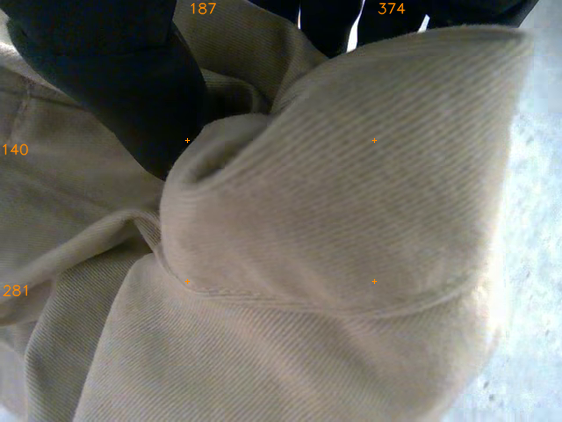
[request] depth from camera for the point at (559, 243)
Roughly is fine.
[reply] 27 in.
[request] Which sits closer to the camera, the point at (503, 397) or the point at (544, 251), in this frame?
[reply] The point at (503, 397).
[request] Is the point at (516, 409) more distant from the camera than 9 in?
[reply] Yep.
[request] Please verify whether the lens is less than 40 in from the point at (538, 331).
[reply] Yep.
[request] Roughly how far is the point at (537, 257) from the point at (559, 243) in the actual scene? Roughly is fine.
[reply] 3 in.
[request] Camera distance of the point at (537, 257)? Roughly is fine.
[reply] 26 in.
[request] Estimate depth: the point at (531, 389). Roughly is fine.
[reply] 22 in.
